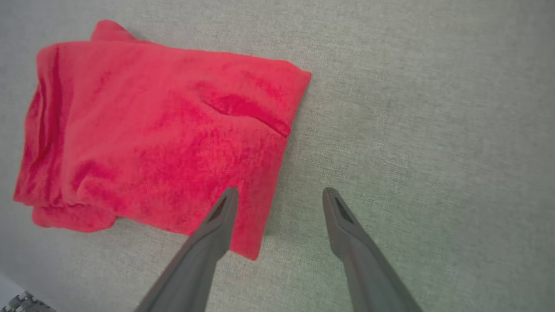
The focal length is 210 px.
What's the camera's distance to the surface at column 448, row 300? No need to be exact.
About 14 centimeters.

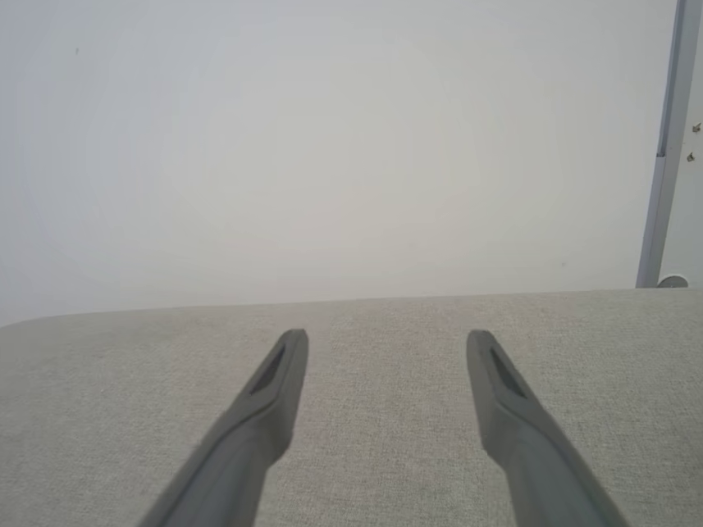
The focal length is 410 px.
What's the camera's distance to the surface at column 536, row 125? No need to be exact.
About 50 centimeters.

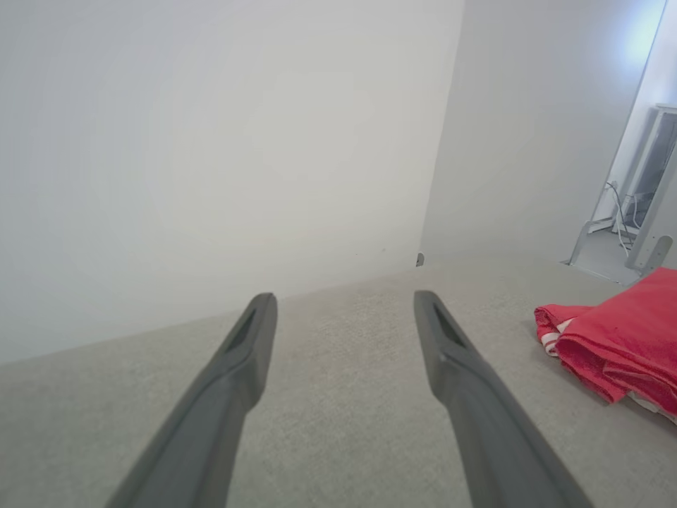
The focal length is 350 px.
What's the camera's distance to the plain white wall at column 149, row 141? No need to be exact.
About 38 centimeters.

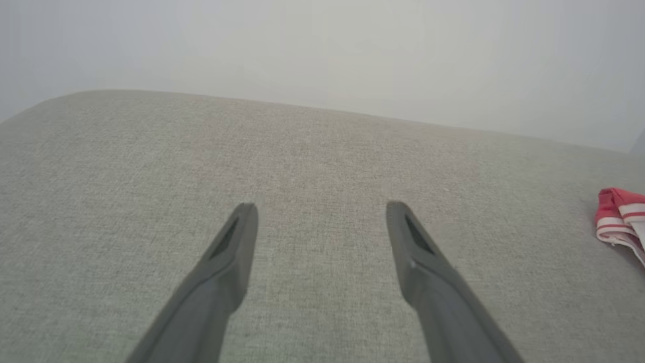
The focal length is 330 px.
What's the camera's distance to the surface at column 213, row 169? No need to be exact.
About 28 centimeters.

